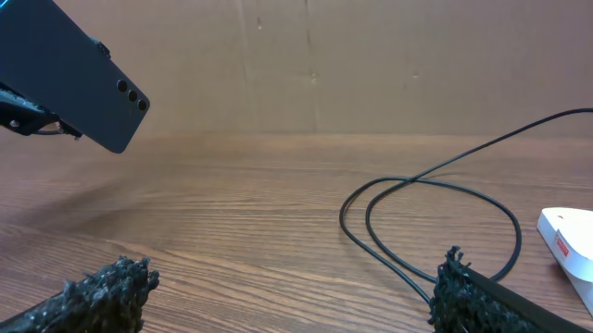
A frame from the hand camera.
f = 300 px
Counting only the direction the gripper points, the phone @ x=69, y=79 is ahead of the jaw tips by 0.201 m.
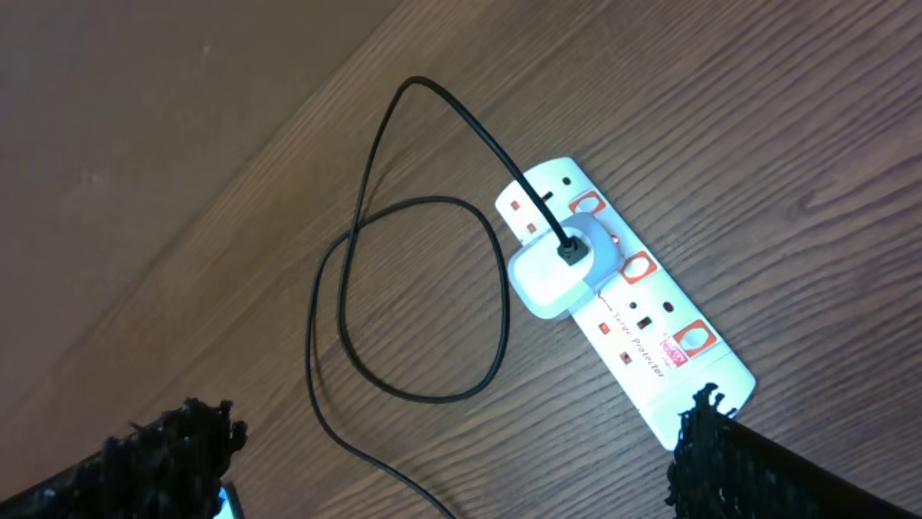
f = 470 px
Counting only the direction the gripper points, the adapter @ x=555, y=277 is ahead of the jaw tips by 0.187 m.
